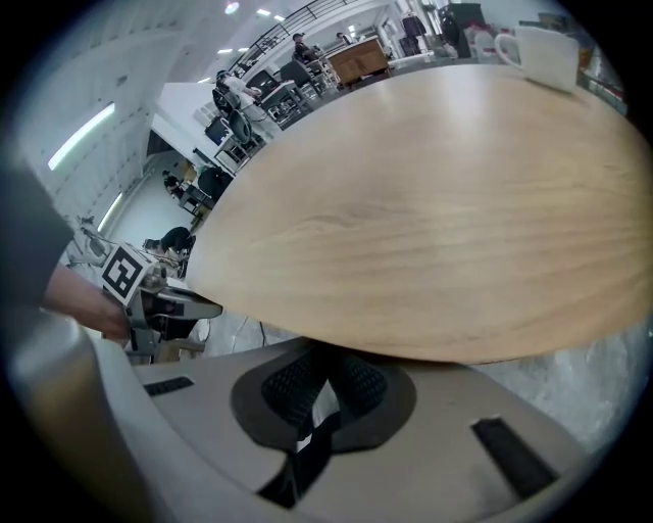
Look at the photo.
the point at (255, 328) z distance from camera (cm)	76.3
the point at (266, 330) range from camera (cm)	71.3
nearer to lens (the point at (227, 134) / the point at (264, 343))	point at (264, 343)
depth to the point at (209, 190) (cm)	189.7
